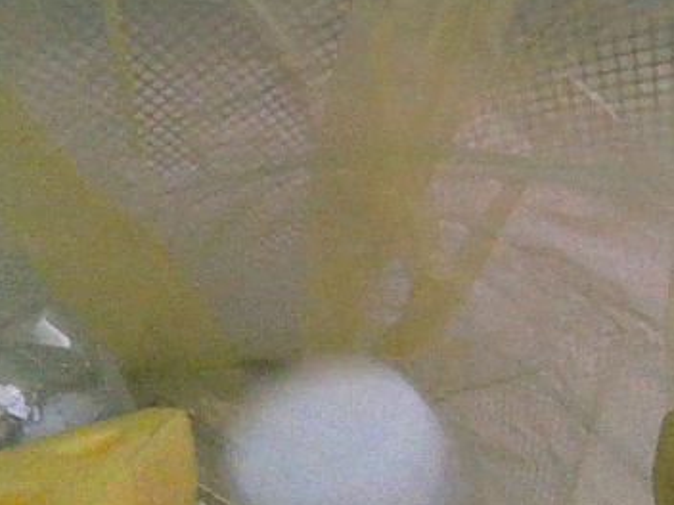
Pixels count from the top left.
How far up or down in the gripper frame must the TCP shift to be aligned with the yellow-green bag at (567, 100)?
Up 0.023m.
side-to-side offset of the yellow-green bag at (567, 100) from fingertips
Right 0.026m.
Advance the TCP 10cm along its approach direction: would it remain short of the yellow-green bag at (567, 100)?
No.
